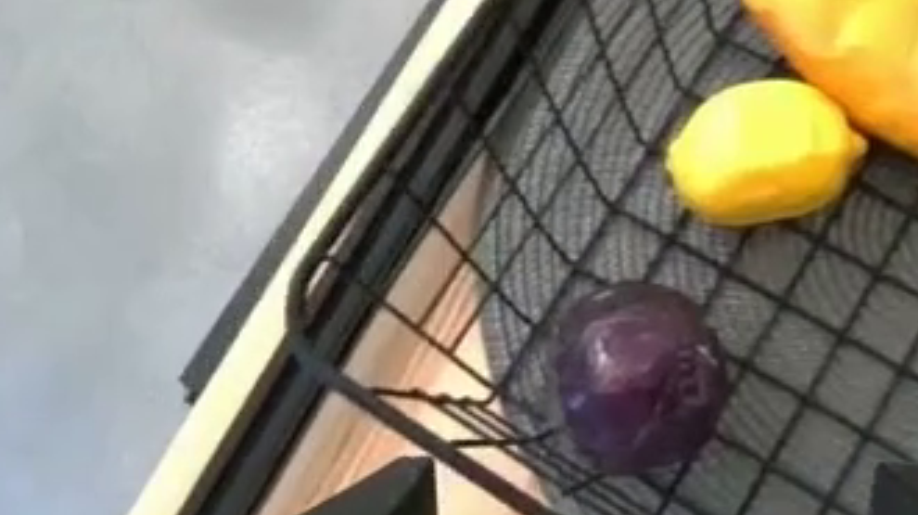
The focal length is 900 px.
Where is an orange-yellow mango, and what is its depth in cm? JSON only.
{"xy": [897, 45], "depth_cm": 31.2}
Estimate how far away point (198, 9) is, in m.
1.38
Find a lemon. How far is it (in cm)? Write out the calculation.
Pixel: (766, 148)
Edges: (666, 171), (857, 132)
Size in pixels = sqrt((857 - 666)^2 + (171 - 132)^2) = 195 px
True size ≈ 6.9 cm
Distance from the camera = focal length * true size / size in pixels = 900 * 6.9 / 195 = 31.8 cm
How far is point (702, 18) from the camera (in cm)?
37.4
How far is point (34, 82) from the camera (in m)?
1.38
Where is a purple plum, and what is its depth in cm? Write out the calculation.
Pixel: (641, 374)
Edges: (616, 283), (662, 470)
Size in pixels = sqrt((662 - 616)^2 + (470 - 283)^2) = 193 px
True size ≈ 6.4 cm
Distance from the camera = focal length * true size / size in pixels = 900 * 6.4 / 193 = 29.8 cm
